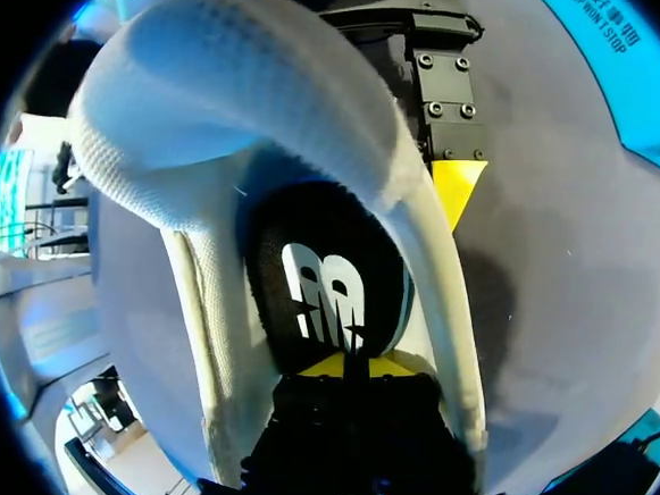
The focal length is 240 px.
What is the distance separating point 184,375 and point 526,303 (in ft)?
0.924

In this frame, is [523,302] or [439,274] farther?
[523,302]

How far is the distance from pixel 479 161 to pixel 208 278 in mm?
98

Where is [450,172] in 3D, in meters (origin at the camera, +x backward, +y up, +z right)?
(-0.068, 0.025, 0.038)

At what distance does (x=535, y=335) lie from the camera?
0.102 metres

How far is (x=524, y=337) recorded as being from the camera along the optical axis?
105 millimetres

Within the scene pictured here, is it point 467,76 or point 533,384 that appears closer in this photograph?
point 467,76

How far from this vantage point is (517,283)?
0.106 metres

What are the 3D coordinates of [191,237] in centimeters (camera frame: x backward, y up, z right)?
(-7.0, 0.4, -4.6)

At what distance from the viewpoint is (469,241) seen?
113 mm

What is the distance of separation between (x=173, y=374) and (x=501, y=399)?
0.290 m

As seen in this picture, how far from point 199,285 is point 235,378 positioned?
3.7 centimetres

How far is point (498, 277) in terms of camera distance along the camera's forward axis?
0.358ft

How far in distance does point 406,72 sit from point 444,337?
0.147 m

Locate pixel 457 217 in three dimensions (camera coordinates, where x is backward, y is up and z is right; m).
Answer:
(-0.074, 0.011, 0.044)

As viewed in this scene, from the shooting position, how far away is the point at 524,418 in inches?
4.04

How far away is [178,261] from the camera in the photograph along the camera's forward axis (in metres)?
0.070

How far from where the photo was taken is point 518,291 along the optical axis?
0.106 meters

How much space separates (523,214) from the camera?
4.06 inches

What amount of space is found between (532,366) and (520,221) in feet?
0.327

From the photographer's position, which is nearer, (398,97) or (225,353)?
(225,353)
